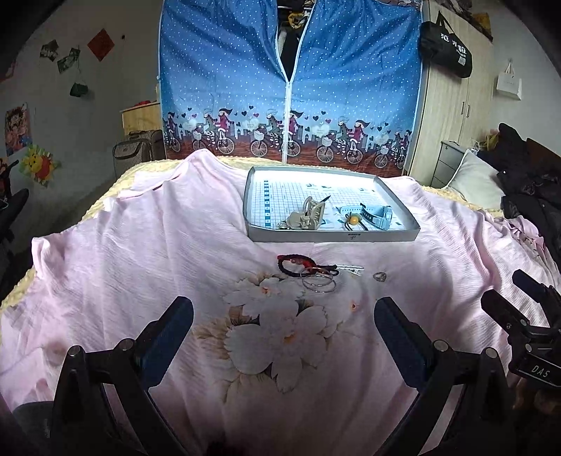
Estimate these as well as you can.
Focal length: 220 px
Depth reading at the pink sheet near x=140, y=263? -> It's roughly 245 mm from the lens.
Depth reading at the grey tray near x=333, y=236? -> It's roughly 354 mm from the lens.
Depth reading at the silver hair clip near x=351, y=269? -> It's roughly 308 mm from the lens.
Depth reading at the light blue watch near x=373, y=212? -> It's roughly 434 mm from the lens.
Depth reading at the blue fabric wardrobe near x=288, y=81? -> It's roughly 883 mm from the lens.
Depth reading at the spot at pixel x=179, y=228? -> It's roughly 300 mm from the lens.
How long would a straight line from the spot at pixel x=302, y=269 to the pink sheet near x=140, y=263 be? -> 229 mm
